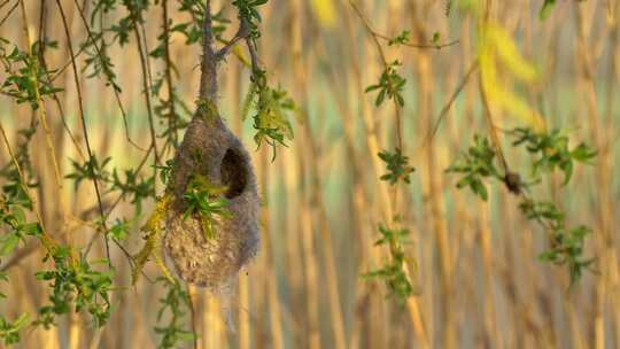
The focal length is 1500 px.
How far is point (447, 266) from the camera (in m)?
2.03
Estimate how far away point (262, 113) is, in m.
1.25
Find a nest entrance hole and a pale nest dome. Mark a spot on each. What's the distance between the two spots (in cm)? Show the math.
Nest entrance hole: pixel (233, 173), depth: about 146.4 cm
Pale nest dome: pixel (231, 231), depth: about 140.7 cm
Difference across the image: about 5.4 cm
Depth difference = 146.4 - 140.7 = 5.7 cm
Distance = sqrt(difference across the image^2 + depth difference^2) = sqrt(5.4^2 + 5.7^2) = 7.9 cm
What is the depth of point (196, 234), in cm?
139.3
